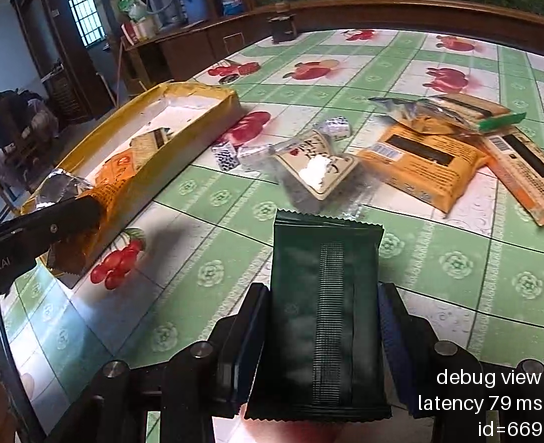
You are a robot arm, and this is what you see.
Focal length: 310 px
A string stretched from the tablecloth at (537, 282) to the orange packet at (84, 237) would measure 289mm.
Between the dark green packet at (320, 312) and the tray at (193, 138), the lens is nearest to the dark green packet.
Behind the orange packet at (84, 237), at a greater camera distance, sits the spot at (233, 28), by 1165mm.
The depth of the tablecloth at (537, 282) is 137mm.
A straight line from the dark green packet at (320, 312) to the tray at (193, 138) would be 262mm long.
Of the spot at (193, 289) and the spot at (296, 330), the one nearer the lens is the spot at (296, 330).
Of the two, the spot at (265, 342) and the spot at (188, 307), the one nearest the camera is the spot at (265, 342).
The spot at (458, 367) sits 61mm from the camera.
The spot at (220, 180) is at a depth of 292mm.
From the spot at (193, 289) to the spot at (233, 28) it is 1521mm.
